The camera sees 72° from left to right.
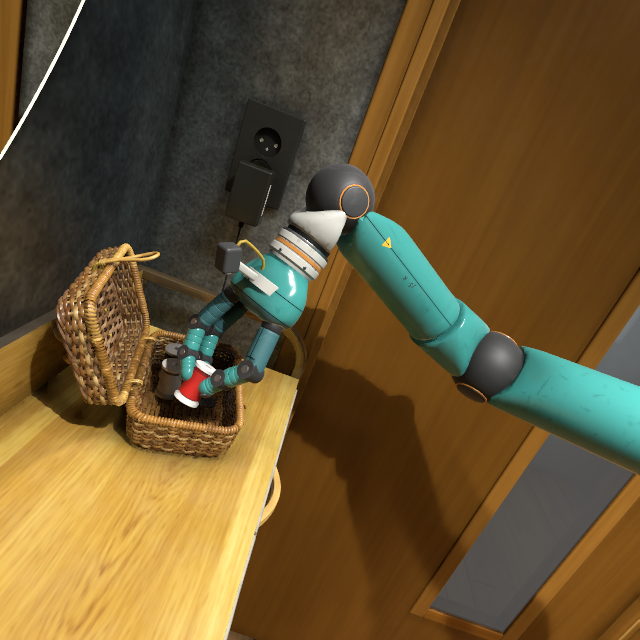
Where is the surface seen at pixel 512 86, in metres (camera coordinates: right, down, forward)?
(0.264, -0.320, 0.606)

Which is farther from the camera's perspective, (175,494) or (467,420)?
(467,420)

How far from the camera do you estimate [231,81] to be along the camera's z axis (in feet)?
1.93

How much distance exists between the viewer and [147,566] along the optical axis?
349 mm

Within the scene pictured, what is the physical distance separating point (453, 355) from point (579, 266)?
307 mm

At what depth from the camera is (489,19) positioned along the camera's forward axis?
581mm

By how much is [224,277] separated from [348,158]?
257mm

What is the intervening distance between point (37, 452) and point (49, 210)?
0.23m

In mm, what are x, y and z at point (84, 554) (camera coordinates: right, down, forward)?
(-181, 180, 340)

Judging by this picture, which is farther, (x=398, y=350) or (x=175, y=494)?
(x=398, y=350)

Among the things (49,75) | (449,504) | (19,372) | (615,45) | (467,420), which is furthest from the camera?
(449,504)

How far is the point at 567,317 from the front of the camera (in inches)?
28.18

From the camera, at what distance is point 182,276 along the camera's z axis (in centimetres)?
69.5

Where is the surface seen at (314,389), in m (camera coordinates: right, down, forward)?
(-0.010, 0.127, 0.811)

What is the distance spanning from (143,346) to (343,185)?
0.971ft

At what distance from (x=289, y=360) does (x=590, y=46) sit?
23.71 inches

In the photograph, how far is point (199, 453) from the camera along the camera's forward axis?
46.0 cm

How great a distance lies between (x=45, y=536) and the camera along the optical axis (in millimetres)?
342

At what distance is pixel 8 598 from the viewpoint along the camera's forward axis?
0.30 metres

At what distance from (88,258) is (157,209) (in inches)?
6.51

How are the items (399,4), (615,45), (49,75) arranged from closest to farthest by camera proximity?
(49,75), (399,4), (615,45)

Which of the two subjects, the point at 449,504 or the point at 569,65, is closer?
the point at 569,65

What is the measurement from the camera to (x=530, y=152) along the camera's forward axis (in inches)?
24.93
